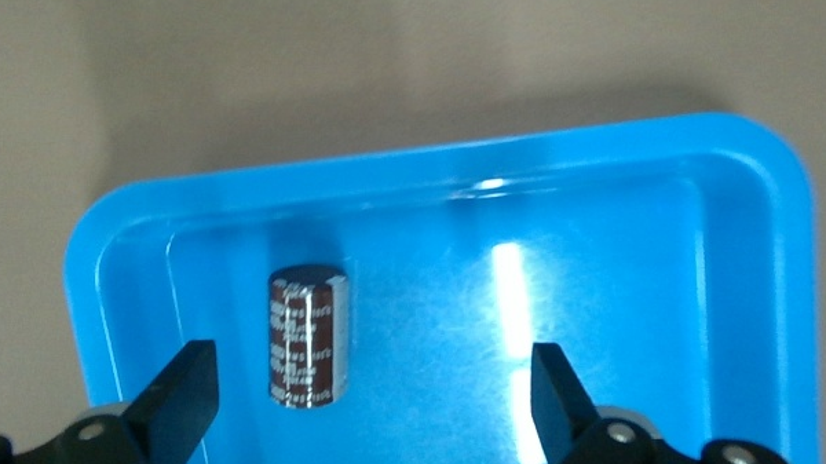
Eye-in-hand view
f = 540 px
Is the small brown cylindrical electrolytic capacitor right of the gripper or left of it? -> Left.
